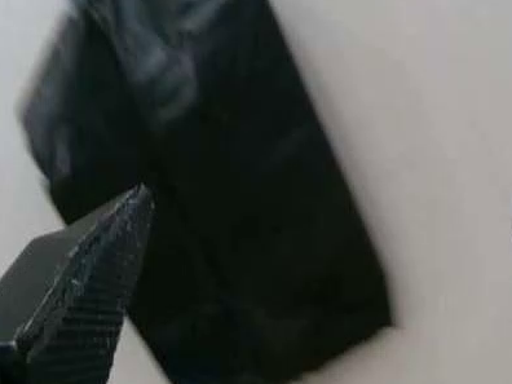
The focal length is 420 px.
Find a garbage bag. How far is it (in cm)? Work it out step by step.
Location: (168, 88)
Endpoints: (56, 204), (307, 96)
Apparent size = sqrt((307 - 56)^2 + (204 - 96)^2) = 273 px
Physical size: about 31.1 cm
Distance = focal length * physical size / apparent size = 420 * 31.1 / 273 = 47.8 cm
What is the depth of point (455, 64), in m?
0.445
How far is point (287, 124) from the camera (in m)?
0.454
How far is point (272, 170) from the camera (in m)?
0.467
